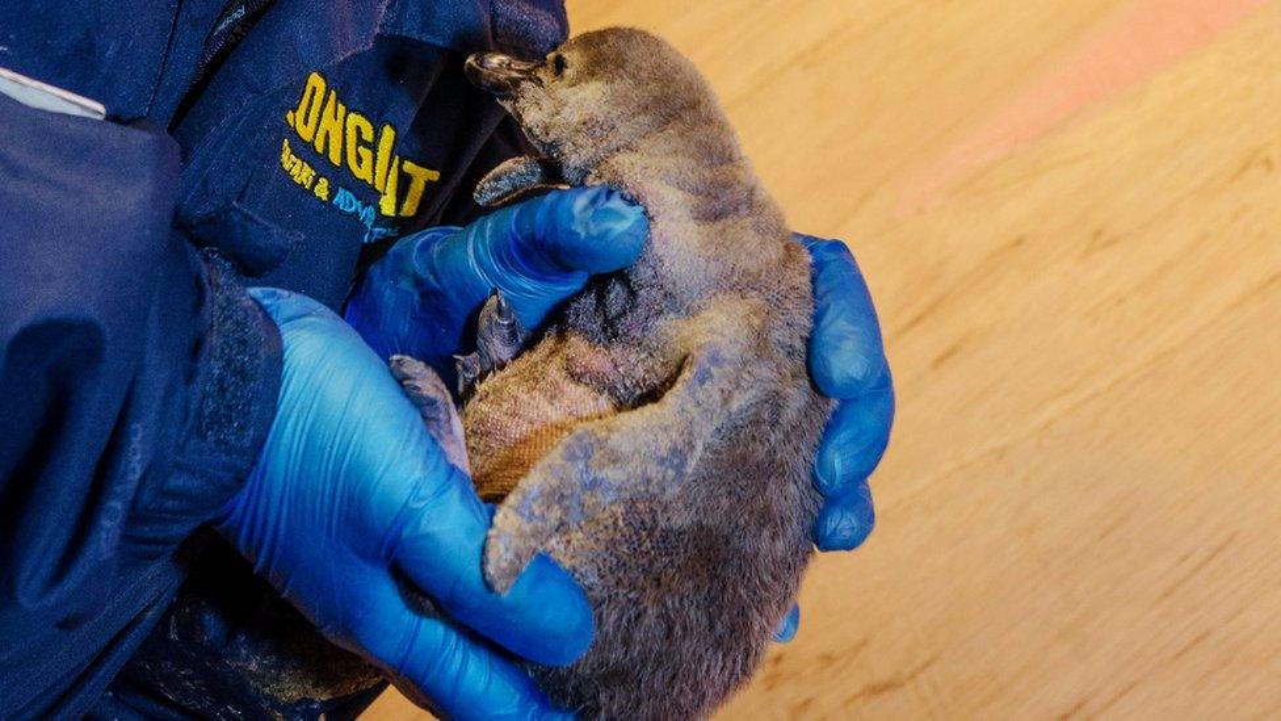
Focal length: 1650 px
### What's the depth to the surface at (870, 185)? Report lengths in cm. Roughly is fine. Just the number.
56

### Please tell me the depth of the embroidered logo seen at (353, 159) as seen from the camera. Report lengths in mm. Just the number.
471

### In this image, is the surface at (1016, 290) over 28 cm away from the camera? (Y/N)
Y

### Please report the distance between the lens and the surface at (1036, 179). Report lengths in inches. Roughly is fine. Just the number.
21

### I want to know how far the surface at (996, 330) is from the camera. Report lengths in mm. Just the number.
530

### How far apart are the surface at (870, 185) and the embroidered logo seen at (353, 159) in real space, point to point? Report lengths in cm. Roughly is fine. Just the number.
18

